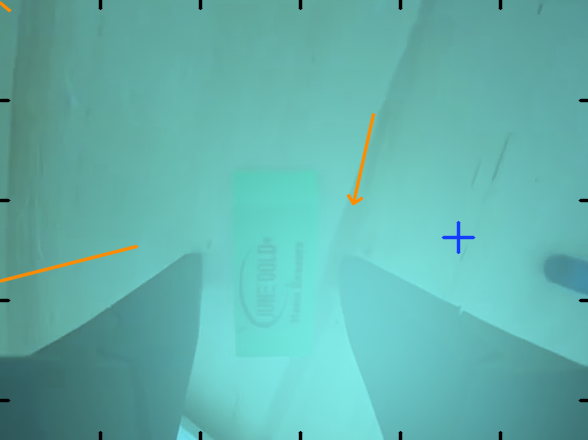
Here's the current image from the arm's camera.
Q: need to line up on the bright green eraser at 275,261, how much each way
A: Left by 0.2 cm / up by 0.9 cm.
